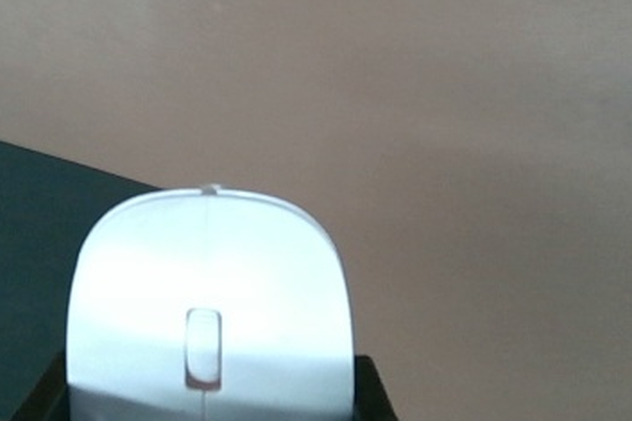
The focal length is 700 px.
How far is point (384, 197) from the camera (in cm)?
37.6
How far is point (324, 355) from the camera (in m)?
0.133
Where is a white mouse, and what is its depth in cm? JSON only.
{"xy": [208, 382], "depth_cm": 13.3}
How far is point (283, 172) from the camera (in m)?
0.377
